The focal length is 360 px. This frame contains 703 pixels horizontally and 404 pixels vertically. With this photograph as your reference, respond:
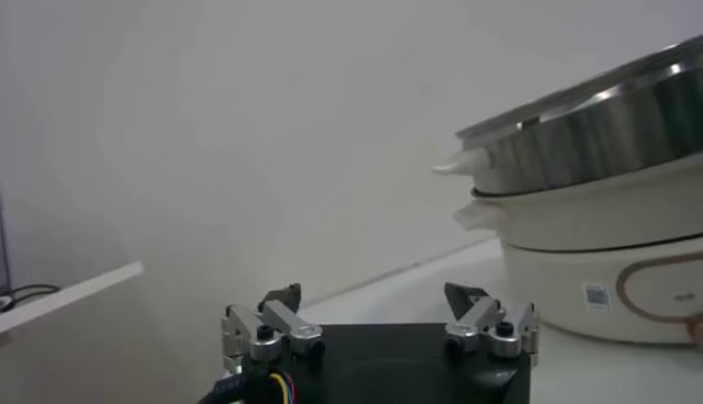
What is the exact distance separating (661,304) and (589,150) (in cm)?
12.3

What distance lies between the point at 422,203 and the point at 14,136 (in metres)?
0.79

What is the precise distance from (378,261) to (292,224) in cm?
18.7

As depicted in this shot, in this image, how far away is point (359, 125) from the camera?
2.270 ft

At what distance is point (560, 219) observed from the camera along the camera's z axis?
0.29m

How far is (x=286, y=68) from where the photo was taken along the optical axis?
2.211ft

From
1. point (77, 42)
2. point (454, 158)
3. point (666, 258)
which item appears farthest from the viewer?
point (77, 42)

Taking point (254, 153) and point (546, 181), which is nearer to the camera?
point (546, 181)

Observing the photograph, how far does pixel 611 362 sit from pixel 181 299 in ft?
2.34

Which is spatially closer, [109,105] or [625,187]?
[625,187]

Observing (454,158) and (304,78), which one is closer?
(454,158)

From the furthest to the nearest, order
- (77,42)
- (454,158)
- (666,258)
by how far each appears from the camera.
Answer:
(77,42)
(454,158)
(666,258)

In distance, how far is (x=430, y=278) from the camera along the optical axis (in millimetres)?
644

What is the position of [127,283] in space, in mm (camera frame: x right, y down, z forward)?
(-455, 157, 717)

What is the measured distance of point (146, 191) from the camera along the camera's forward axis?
0.70 m

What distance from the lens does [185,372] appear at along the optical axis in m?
0.75

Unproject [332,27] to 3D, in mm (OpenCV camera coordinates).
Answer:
(-42, -329, 667)

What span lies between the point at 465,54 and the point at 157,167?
626 mm

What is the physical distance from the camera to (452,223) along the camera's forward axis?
0.72m

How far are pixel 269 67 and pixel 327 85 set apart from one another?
0.11 meters

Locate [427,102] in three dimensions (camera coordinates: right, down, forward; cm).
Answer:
(13.9, -19.7, 69.0)

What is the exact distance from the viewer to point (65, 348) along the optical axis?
73.1cm

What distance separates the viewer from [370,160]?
70.1 cm
